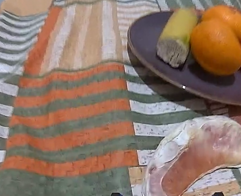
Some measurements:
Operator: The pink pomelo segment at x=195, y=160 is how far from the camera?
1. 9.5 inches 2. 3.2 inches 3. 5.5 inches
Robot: 3
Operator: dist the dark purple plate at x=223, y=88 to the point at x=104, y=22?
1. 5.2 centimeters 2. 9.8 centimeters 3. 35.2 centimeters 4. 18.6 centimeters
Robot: 4
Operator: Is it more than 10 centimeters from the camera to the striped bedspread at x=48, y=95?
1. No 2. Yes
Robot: 2
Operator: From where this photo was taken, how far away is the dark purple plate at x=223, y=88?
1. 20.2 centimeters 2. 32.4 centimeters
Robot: 1
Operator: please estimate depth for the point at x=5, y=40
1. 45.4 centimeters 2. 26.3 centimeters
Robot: 2
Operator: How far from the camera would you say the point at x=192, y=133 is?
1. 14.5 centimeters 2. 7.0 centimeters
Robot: 1
